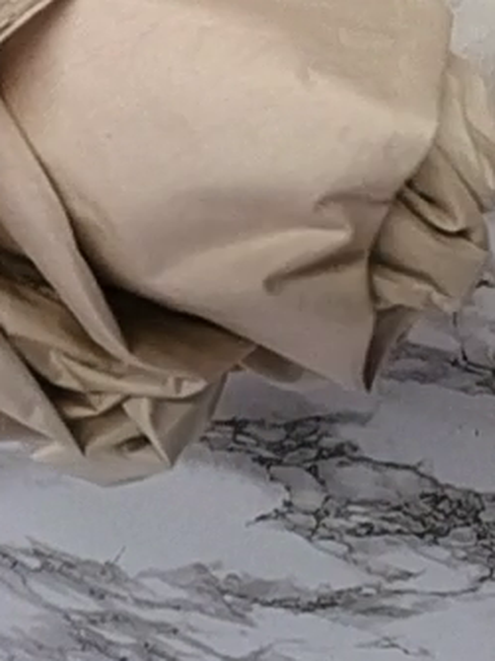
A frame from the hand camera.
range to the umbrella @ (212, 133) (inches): 2.7
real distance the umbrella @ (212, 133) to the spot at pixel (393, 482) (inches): 7.5
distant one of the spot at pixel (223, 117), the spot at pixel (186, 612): spot at pixel (186, 612)
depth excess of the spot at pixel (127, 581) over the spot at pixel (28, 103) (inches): 9.0
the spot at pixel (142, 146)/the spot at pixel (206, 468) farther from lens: spot at pixel (206, 468)
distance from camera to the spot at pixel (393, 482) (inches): 9.3
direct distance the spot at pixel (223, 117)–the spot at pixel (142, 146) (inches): 0.4
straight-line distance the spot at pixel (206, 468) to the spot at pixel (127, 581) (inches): 3.7
